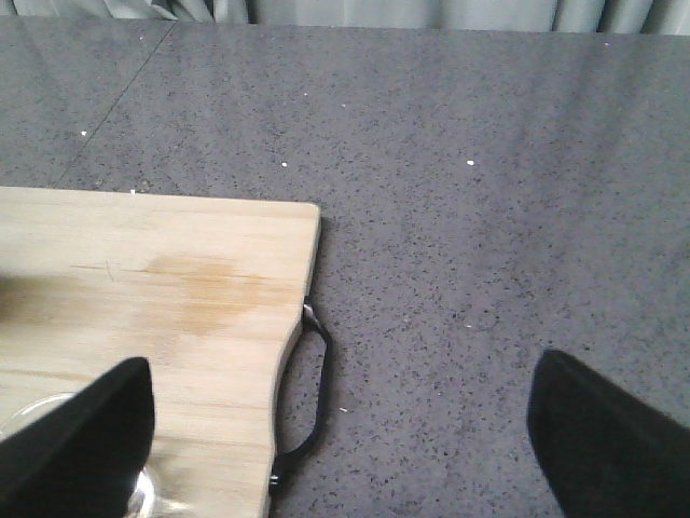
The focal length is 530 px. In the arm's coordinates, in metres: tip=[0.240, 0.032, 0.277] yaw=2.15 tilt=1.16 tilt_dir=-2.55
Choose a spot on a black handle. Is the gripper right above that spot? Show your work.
Black handle: at (327, 372)
Where the gripper would land: below the picture
Error right in the picture ~ -0.019 m
Error up in the picture ~ 0.104 m
Picture right, in the arm's axes = (cos(yaw), sin(yaw)) = (cos(2.15), sin(2.15)) = (-0.547, 0.837)
Picture up, in the arm's axes = (-sin(yaw), cos(yaw)) = (-0.837, -0.547)
Move = error right * picture right + error up * picture up = -0.019 * (-0.547, 0.837) + 0.104 * (-0.837, -0.547) = (-0.077, -0.073) m
Target = tip + move = (0.240, 0.032) + (-0.077, -0.073) = (0.163, -0.041) m
Distance to move = sqrt((-0.077)**2 + (-0.073)**2) = 0.106 m
Lined up (within 0.02 m)? 0.106 >= 0.02, so no
